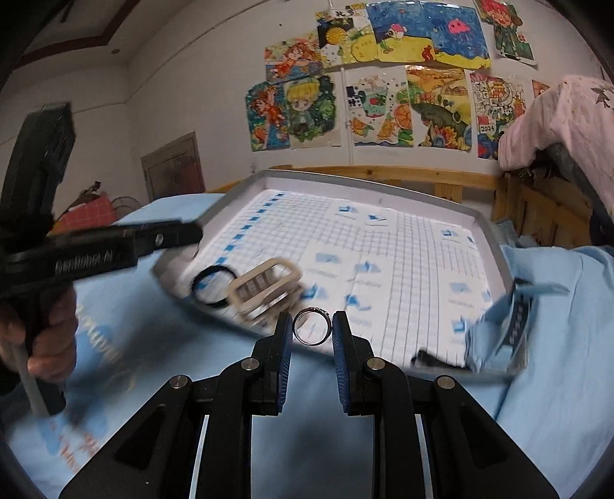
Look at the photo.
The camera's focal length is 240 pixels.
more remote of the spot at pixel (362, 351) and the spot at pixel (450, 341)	The spot at pixel (450, 341).
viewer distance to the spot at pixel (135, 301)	22.1 cm.
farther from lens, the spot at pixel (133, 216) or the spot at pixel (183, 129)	The spot at pixel (183, 129).
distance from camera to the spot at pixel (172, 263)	22.4 cm.
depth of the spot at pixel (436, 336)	17.4 cm.
